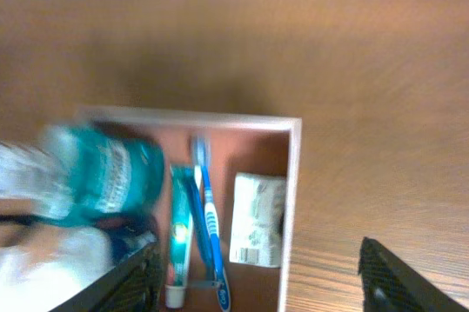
Query: How far are the pincers' tips from the toothbrush located at column 199, row 145, in metres?
Result: 0.235
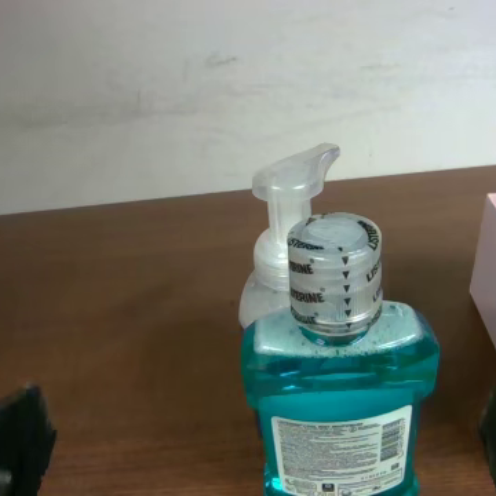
Query: How far are the pincers' tips from the blue-green Listerine mouthwash bottle, in metres?
Result: 0.066
